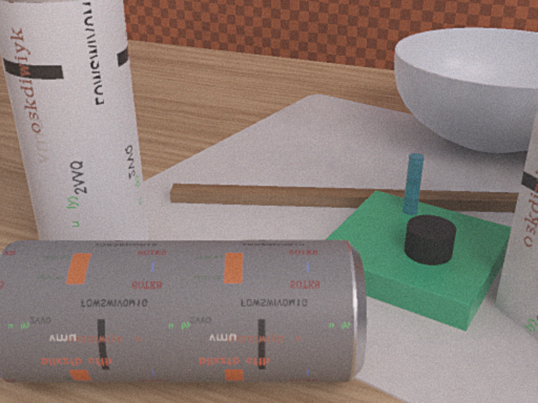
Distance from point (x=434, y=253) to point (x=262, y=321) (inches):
4.2
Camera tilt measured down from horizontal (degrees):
29
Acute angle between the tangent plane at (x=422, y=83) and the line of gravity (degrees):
3
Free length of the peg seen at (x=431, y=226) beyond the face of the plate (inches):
0.5
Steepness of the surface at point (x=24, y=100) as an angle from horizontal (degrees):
90
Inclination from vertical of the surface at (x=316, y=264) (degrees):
75
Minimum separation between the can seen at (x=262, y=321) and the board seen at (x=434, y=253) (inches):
0.9
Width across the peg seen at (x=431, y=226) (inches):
0.9
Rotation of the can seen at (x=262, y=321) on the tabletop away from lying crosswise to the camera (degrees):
0
